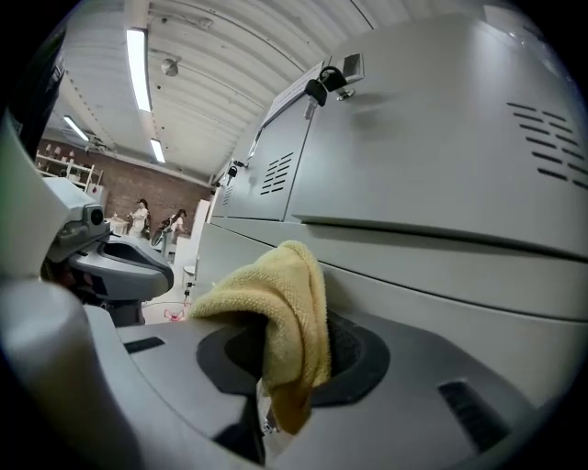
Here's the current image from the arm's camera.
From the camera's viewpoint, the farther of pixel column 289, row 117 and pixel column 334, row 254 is pixel column 289, row 117.
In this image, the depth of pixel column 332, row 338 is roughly 7.7 centimeters.
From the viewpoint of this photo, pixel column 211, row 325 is 6.3 centimeters away.
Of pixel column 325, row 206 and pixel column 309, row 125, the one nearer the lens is pixel column 325, row 206.
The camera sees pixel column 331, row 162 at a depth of 10.8 centimeters.
